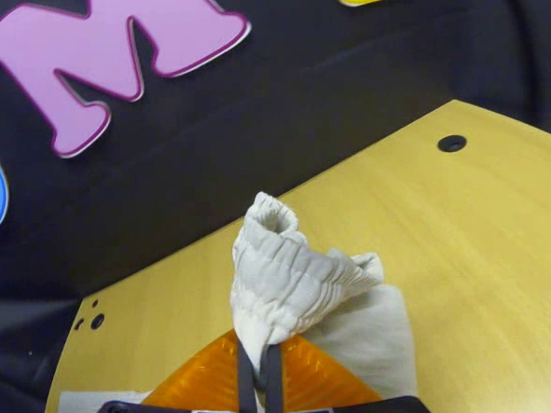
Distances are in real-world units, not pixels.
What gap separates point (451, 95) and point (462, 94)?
33mm

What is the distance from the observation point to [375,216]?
441mm

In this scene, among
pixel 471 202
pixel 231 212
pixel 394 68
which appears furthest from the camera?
pixel 231 212

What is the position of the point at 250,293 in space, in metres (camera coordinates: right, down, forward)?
(-0.012, 0.048, 0.140)

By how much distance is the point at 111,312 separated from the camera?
0.571 m

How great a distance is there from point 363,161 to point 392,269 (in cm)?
28.9

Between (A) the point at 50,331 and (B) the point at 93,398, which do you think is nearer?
(B) the point at 93,398

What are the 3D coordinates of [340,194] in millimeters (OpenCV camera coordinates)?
(117, -24, 525)

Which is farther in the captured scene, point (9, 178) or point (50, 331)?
point (50, 331)

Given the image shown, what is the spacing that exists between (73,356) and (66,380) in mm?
81

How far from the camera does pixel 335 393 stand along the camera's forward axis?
82mm

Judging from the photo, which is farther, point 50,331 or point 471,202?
point 50,331

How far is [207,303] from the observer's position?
1.510ft

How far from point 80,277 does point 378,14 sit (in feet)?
2.800

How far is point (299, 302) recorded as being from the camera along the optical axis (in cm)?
13.3

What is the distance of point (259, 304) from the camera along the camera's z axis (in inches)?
5.35

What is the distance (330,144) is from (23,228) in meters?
0.625

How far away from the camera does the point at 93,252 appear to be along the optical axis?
53.5cm

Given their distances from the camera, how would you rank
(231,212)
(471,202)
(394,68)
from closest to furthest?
(471,202) → (394,68) → (231,212)

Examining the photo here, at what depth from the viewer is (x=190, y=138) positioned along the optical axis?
1.463 feet

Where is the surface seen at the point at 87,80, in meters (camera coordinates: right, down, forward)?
(-0.260, -0.200, 0.321)

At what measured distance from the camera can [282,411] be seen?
7.4cm

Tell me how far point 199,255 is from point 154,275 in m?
0.131
